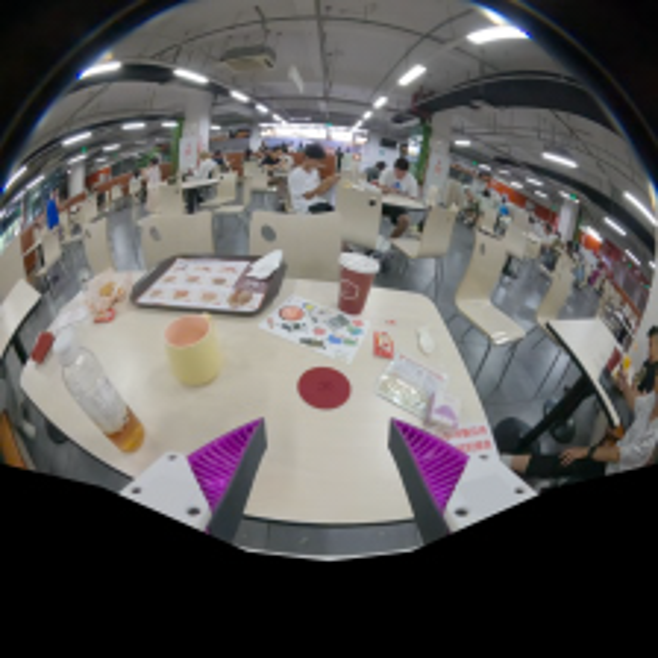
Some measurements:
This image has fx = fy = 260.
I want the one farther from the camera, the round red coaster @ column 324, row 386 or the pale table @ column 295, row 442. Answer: The round red coaster.
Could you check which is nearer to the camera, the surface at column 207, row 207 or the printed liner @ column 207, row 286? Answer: The printed liner @ column 207, row 286.
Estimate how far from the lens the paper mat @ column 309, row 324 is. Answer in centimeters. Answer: ~57.0 centimeters.
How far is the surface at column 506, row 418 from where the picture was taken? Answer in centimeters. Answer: ~121.2 centimeters.
